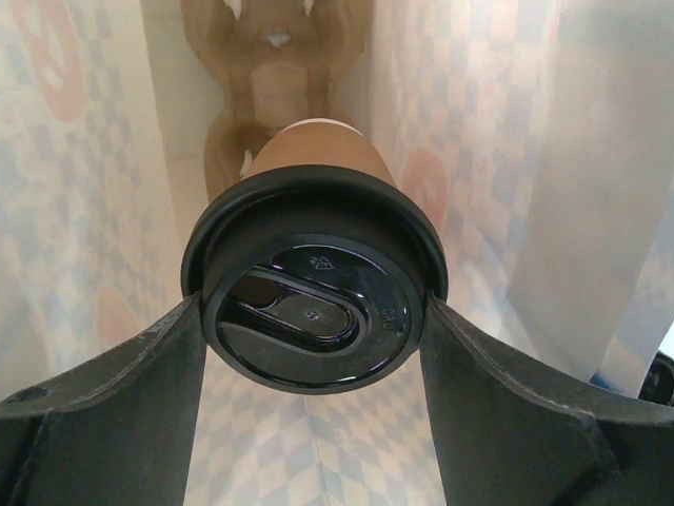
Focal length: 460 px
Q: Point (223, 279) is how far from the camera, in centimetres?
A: 13.0 centimetres
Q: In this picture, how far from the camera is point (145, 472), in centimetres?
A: 8.6 centimetres
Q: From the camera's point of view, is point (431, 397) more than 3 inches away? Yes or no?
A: yes
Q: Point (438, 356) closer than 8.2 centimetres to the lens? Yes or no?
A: no
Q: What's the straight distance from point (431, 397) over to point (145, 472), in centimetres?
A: 7.7 centimetres
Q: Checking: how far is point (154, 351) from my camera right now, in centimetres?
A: 9.5 centimetres
